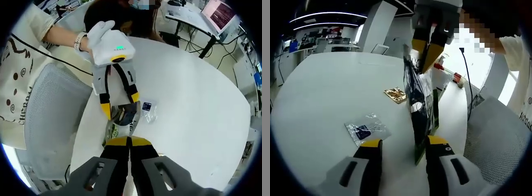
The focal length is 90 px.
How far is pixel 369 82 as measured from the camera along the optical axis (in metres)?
0.274

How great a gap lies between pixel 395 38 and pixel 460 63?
2.511 meters

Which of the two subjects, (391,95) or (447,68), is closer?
(391,95)

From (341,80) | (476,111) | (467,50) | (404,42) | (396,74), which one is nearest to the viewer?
(341,80)

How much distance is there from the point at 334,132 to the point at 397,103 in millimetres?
164

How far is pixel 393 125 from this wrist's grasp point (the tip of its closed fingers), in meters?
0.037

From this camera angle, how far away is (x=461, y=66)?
187.0cm

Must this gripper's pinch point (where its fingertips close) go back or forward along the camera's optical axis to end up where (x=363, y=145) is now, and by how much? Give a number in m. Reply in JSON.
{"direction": "back", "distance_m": 0.047}

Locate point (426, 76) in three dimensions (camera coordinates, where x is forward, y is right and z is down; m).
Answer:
(0.119, 0.034, -0.030)

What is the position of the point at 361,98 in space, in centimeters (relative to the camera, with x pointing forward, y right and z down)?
(19.3, -9.9, 0.1)

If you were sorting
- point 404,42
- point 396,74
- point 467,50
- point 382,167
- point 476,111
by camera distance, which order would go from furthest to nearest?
point 404,42
point 467,50
point 396,74
point 476,111
point 382,167

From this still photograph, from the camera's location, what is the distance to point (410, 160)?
105mm

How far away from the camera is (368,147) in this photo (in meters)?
0.076

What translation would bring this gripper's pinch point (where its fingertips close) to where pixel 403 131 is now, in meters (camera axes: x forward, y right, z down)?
(0.030, 0.004, 0.013)

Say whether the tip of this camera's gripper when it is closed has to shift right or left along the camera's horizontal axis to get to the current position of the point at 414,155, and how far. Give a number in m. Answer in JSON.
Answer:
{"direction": "right", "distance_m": 0.020}

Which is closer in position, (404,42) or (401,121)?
(401,121)

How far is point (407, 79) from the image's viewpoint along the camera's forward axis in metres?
0.096

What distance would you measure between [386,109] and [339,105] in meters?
0.107

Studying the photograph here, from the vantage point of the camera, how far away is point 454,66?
2.013 m

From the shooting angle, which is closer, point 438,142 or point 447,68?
point 438,142

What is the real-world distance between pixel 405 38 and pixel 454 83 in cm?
244.4

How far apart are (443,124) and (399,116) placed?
123 mm

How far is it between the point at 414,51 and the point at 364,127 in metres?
0.140

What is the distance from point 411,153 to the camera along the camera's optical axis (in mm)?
117

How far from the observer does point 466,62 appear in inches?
68.89

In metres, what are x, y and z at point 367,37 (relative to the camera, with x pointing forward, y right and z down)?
(2.014, -1.084, -1.871)

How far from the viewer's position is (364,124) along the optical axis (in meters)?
0.137
